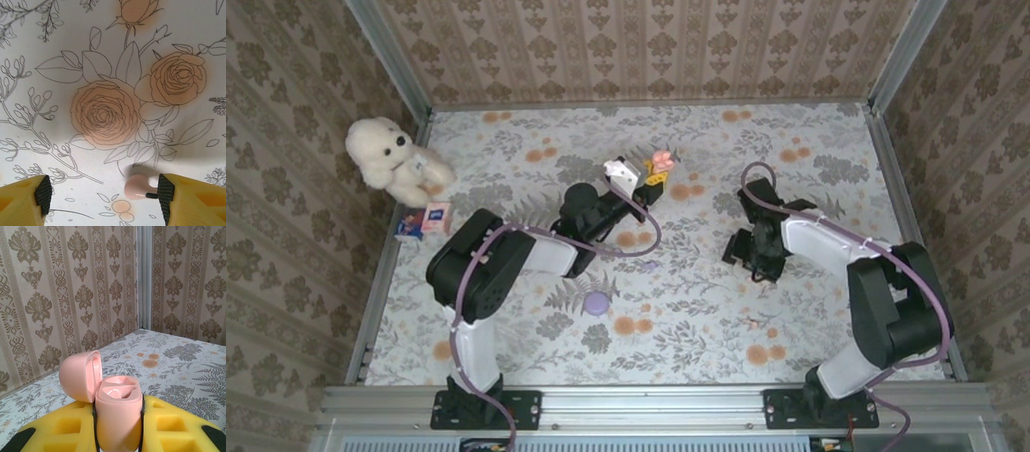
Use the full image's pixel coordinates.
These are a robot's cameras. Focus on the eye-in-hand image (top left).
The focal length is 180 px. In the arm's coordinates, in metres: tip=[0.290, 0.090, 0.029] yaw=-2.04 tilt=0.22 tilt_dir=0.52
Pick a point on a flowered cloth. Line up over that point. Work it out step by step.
Flowered cloth: at (21, 47)
Going straight down, the gripper lands at: (110, 161)
Gap right in the picture ≈ -0.046 m
Gap up in the picture ≈ 0.066 m
Picture right, in the arm's axes = (cos(yaw), sin(yaw)) = (cos(-2.04), sin(-2.04)) = (-0.452, -0.892)
Picture up, in the arm's axes = (-sin(yaw), cos(yaw)) = (0.892, -0.452)
Move = gap right × picture right + gap up × picture up = -0.046 × (-0.452, -0.892) + 0.066 × (0.892, -0.452) = (0.080, 0.011) m
Target = tip + move = (0.290, 0.090) + (0.080, 0.011) = (0.370, 0.101) m
Distance to move = √(0.080² + 0.011²) = 0.081 m
Lined up before the move (within 0.02 m)? 0.081 ≥ 0.02, so no
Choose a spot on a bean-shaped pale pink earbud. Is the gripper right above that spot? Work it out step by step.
Bean-shaped pale pink earbud: at (138, 187)
Going straight down, the gripper lands at: (110, 161)
Gap right in the picture ≈ 0.018 m
Gap up in the picture ≈ -0.012 m
Picture right, in the arm's axes = (cos(yaw), sin(yaw)) = (cos(-2.04), sin(-2.04)) = (-0.452, -0.892)
Picture up, in the arm's axes = (-sin(yaw), cos(yaw)) = (0.892, -0.452)
Move = gap right × picture right + gap up × picture up = 0.018 × (-0.452, -0.892) + (-0.012) × (0.892, -0.452) = (-0.019, -0.011) m
Target = tip + move = (0.290, 0.090) + (-0.019, -0.011) = (0.271, 0.079) m
Distance to move = √((-0.019)² + (-0.011)²) = 0.022 m
Lined up (within 0.02 m)? 0.022 ≥ 0.02, so no
